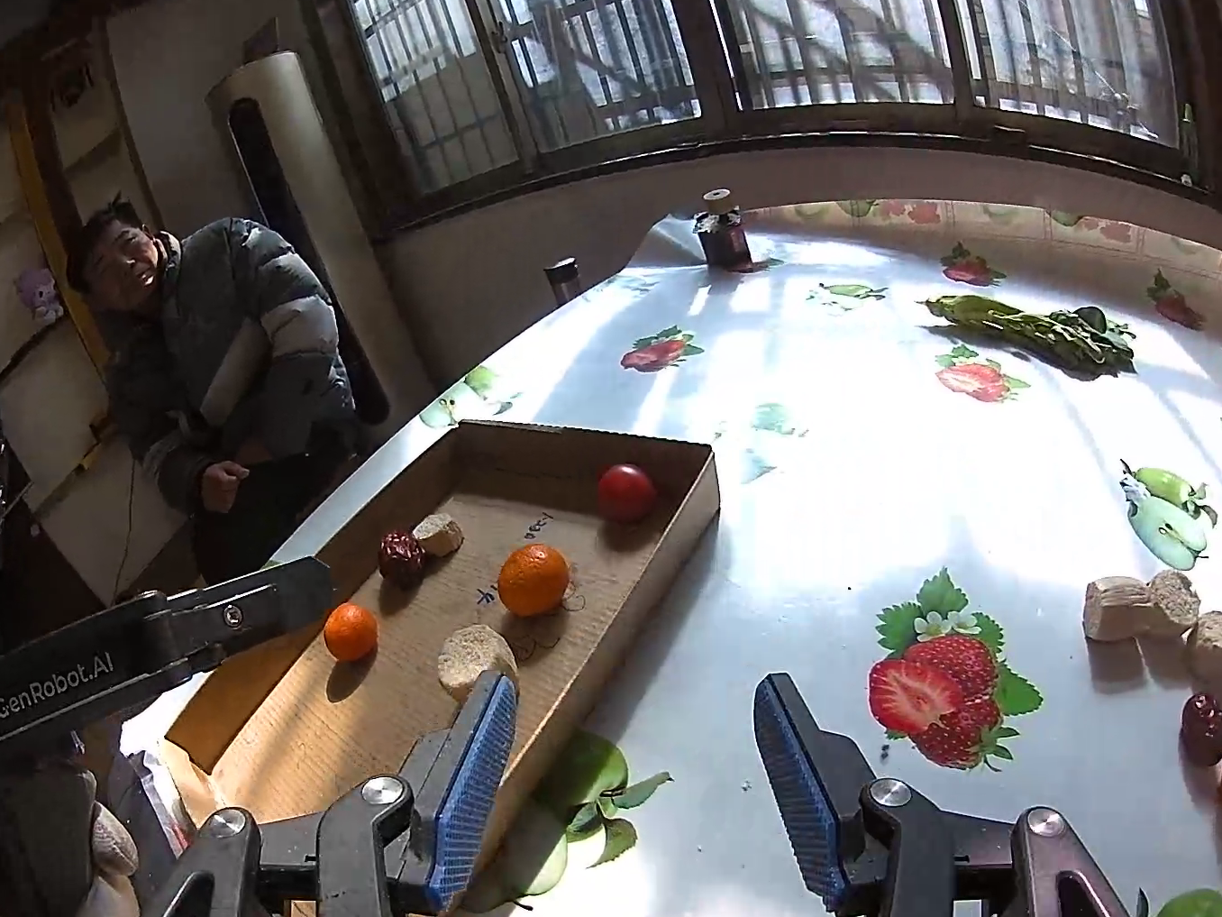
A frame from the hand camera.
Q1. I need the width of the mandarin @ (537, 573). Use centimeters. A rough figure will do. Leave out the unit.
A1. 3

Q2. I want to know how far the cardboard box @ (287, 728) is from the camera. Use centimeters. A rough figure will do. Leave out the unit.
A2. 25

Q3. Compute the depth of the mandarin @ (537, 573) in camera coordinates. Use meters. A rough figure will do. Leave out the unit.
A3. 0.25

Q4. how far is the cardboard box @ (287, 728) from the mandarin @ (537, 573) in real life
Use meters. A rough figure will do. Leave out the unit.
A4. 0.17

